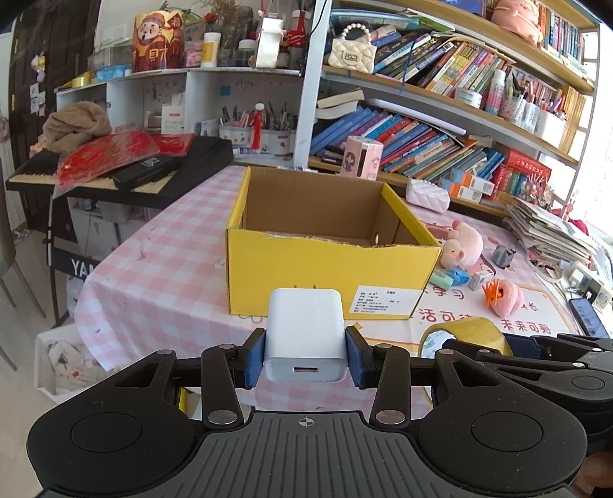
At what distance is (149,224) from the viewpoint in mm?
471

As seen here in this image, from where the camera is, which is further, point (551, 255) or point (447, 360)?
point (551, 255)

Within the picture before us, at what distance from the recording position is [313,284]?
0.313 metres

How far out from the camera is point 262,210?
0.489 metres

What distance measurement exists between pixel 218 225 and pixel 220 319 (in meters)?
0.230

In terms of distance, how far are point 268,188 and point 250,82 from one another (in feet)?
2.408

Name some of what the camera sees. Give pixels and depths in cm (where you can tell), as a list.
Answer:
- keyboard (40, 163)
- open yellow cardboard box (330, 276): 30.8 cm
- white USB charger (305, 331): 13.0 cm

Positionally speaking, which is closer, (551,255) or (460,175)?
(551,255)

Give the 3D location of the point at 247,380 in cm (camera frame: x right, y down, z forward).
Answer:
(-2.2, 4.2, 9.5)

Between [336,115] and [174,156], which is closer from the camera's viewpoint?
[174,156]

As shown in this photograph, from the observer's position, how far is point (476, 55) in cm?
57.2

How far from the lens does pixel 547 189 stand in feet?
2.344

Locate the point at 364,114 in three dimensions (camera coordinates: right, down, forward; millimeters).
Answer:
(167, -444, 756)

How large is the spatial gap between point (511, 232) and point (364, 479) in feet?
3.200

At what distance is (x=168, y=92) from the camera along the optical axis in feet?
3.107

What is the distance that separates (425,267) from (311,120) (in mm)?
577

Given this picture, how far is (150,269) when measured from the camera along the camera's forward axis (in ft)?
1.219

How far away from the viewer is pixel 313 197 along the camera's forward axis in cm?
49.1
